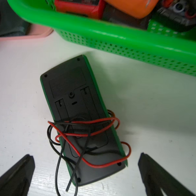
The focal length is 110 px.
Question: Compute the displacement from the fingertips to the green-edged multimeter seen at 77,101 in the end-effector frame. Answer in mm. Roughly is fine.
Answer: 14 mm to the left, 7 mm up, 84 mm forward

